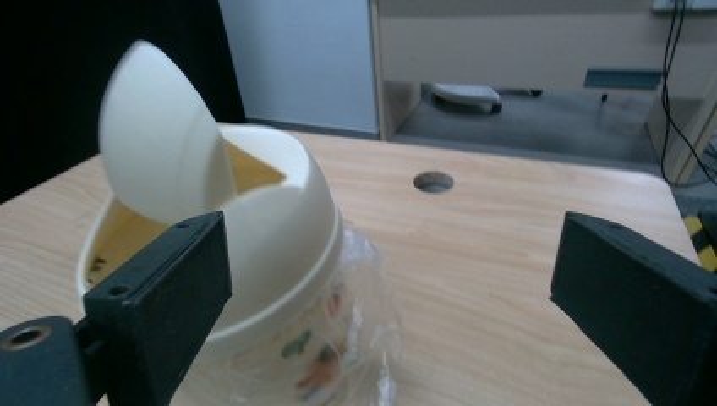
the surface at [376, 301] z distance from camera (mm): 220
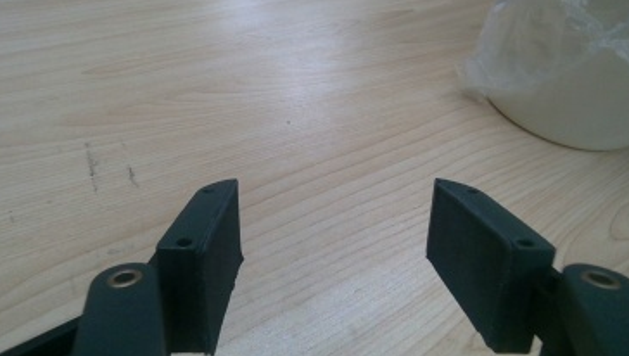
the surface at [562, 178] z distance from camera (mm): 265
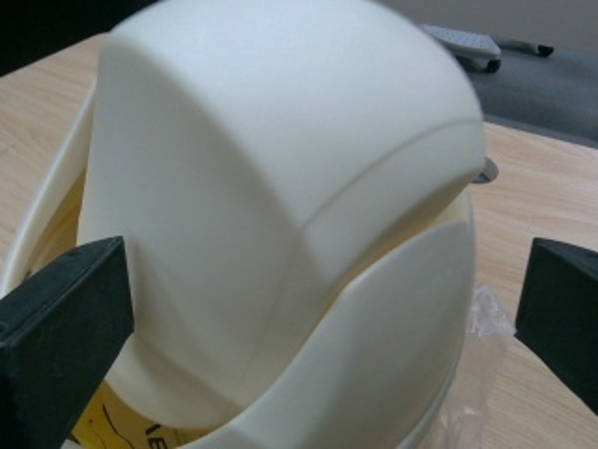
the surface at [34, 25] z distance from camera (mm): 1192
